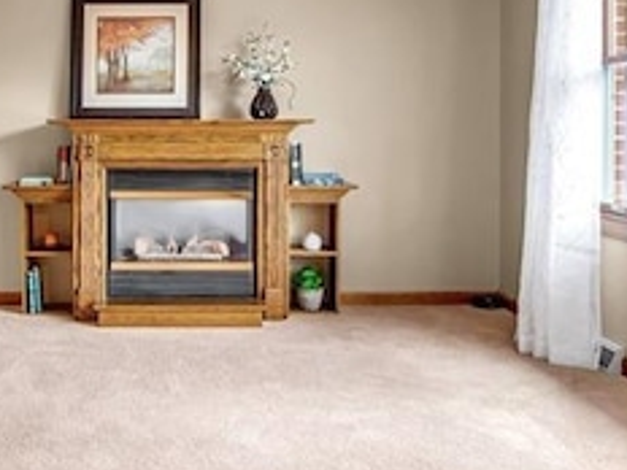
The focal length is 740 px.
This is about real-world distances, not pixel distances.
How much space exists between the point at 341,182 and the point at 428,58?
3.41 ft

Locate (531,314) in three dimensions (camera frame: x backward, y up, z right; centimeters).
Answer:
(-428, -38, 108)

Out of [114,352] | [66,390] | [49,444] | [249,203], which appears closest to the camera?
[49,444]

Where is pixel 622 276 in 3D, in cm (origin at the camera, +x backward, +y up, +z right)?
(-395, -16, 142)

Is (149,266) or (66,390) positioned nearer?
(66,390)

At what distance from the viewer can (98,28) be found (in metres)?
4.56

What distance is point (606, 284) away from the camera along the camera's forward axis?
4.08 meters

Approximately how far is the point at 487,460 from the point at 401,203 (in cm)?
247

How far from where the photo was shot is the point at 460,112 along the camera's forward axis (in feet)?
17.0

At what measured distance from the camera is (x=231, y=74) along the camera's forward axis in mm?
4808

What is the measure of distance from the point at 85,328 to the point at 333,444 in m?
2.00

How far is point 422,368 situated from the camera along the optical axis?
3927 millimetres

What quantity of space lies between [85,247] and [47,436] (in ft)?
5.97

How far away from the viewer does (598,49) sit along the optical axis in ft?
12.8

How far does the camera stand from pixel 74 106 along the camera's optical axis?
4.59 metres

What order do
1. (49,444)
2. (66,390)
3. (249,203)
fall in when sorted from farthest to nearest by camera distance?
(249,203), (66,390), (49,444)

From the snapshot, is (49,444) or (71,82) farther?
(71,82)

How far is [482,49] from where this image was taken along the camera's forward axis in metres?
5.13

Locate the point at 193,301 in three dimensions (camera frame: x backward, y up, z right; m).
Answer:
(-4.62, -0.39, -0.77)

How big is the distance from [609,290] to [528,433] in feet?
3.83

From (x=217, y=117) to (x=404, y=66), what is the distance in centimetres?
130

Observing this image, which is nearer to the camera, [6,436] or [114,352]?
[6,436]

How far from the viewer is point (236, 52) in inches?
189
